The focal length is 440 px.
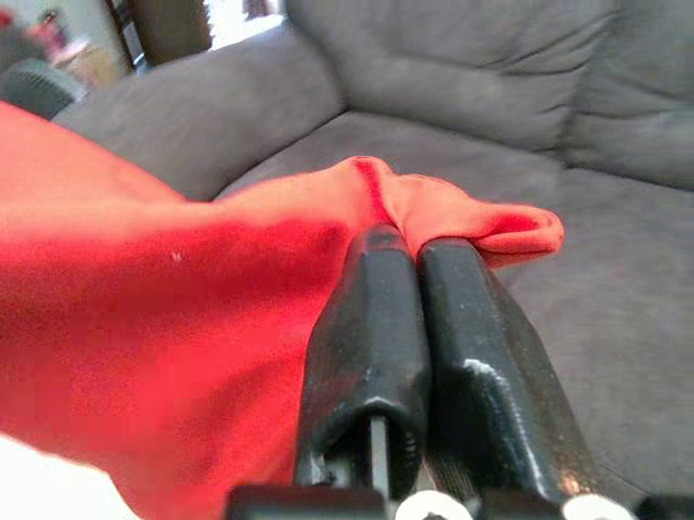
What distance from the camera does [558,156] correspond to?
31.97 inches

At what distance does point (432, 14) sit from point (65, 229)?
87.0 cm

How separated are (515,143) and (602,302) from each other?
0.417 m

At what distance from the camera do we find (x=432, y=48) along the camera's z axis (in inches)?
32.44

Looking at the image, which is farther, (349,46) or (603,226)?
(349,46)

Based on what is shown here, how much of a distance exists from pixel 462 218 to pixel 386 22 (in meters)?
0.881

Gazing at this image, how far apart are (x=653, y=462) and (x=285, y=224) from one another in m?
0.492

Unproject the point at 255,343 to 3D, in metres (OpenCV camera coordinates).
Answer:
(-0.020, 0.020, 0.096)

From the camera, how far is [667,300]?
49.7cm

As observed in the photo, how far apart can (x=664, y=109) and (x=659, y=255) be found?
0.287m

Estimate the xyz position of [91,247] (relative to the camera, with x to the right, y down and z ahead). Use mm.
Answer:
(-51, -1, 86)

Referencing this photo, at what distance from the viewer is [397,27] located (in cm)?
83.5

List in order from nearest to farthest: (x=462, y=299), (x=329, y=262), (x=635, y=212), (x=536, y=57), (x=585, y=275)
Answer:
(x=462, y=299) < (x=329, y=262) < (x=585, y=275) < (x=635, y=212) < (x=536, y=57)

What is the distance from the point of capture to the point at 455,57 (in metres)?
0.814

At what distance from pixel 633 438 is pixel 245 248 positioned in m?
0.487

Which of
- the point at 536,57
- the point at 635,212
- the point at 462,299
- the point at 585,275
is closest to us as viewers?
the point at 462,299

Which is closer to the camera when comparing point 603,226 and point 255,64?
point 603,226

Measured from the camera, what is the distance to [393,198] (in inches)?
3.77

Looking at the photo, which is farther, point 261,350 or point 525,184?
point 525,184

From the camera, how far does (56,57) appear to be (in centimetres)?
118.8

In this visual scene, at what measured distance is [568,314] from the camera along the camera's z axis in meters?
0.502

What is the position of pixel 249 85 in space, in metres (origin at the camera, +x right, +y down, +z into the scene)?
(-0.181, -0.308, 0.796)

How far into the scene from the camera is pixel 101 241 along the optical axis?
3.39 inches
